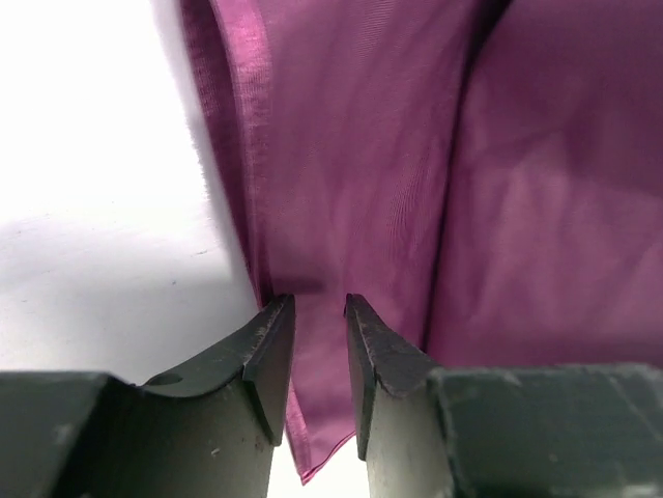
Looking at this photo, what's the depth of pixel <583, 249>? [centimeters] About 15.9 cm.
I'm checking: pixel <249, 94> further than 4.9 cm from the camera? Yep.
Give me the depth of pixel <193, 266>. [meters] About 0.115 m.
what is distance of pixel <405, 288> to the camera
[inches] About 7.9 in.
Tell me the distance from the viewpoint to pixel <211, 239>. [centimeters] About 11.6 cm.
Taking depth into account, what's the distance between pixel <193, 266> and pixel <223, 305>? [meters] About 0.019 m.
